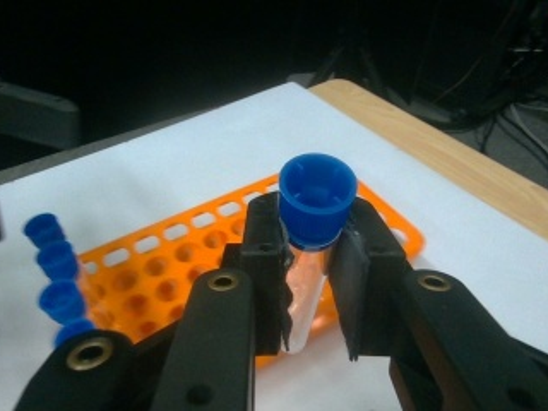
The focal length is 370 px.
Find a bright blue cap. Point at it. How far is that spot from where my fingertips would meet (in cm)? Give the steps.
Where the fingertips would meet: at (299, 226), depth ≈ 11.2 cm
Bright blue cap: at (317, 182), depth ≈ 7.0 cm
Forward = object depth - fingertip depth = 7.0 - 11.2 = -4.2 cm
Right of the fingertips ≈ 0.0 cm
Down from the fingertips ≈ -1.1 cm
Distance = √(forward² + right² + down²) = √((-4.2)² + 0.0² + (-1.1)²) = 4.3 cm
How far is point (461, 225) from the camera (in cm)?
34.3
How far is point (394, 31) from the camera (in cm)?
137.4
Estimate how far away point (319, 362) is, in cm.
25.6
